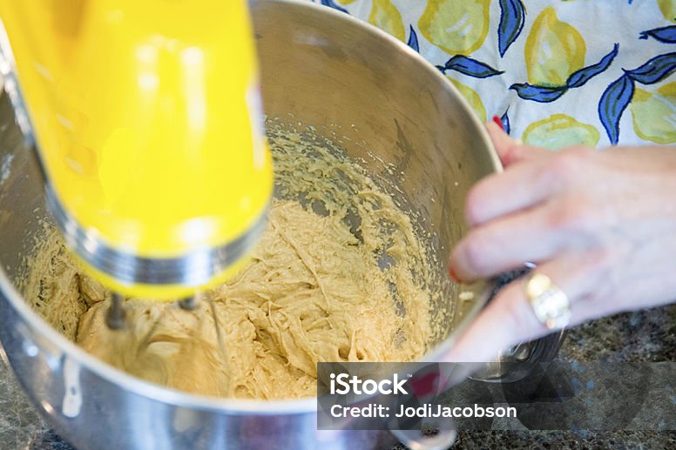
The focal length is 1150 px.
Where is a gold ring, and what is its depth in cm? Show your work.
Position in the image: (548, 301)
Opposite edges: (530, 273), (564, 327)
Span in pixels = sqrt((564 - 530)^2 + (327 - 273)^2) = 64 px
Actual span: about 2.2 cm
Depth = focal length * actual span / span in pixels = 1150 * 2.2 / 64 = 39.5 cm
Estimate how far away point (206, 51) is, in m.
0.34
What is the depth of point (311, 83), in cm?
52.2
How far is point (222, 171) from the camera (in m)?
0.35
